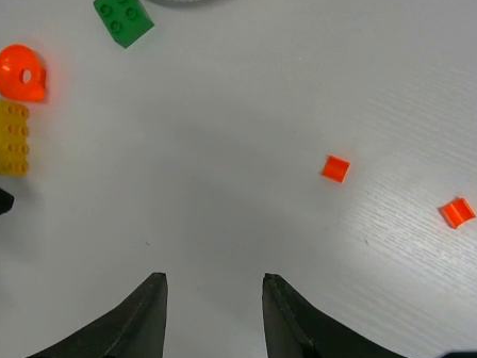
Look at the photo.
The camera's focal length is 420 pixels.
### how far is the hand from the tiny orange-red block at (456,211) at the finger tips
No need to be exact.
Roughly 9 inches.

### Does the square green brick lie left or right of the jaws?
Left.

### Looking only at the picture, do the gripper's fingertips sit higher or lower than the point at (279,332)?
Higher.

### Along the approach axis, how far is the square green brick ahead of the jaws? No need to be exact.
Roughly 10 inches.

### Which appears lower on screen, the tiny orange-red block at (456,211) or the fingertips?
The fingertips.

